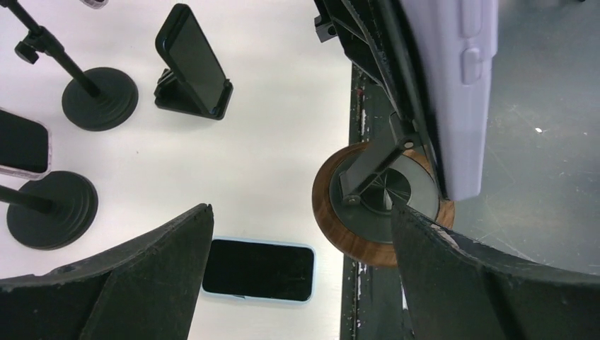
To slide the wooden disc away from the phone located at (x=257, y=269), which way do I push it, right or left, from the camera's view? right
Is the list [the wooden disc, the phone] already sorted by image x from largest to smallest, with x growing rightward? yes
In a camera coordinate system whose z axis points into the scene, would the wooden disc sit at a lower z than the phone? yes
